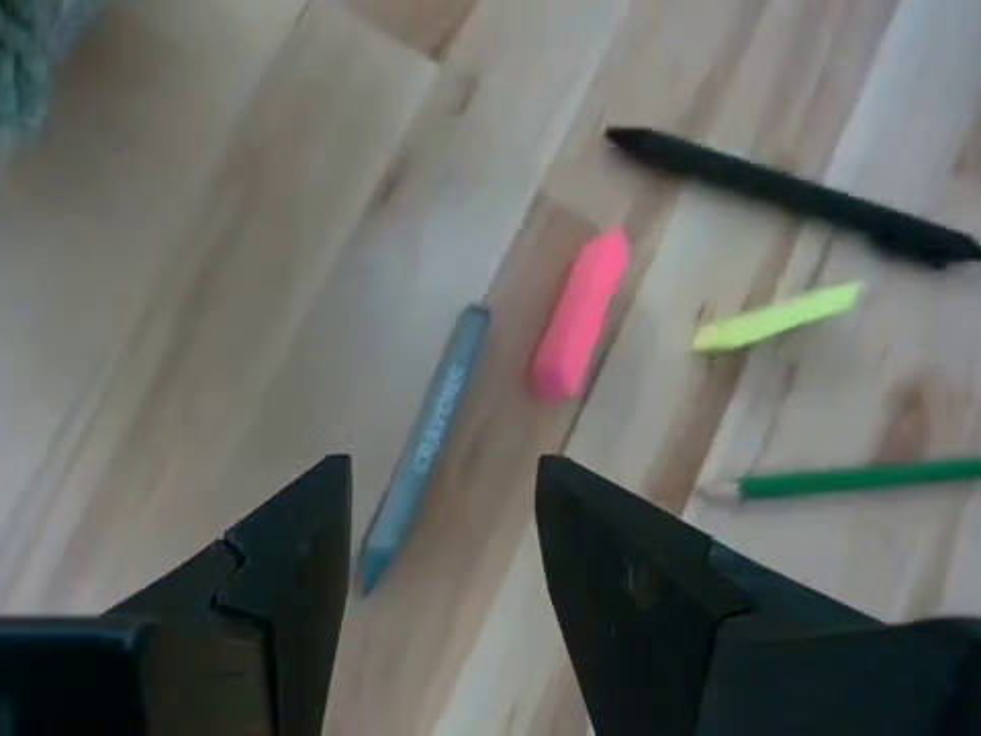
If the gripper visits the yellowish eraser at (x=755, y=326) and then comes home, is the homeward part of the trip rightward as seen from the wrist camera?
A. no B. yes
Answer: A
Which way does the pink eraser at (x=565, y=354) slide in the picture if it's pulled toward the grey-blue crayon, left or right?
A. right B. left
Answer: B
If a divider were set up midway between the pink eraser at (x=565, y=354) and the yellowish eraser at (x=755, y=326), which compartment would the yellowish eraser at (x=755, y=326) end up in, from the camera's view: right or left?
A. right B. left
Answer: A
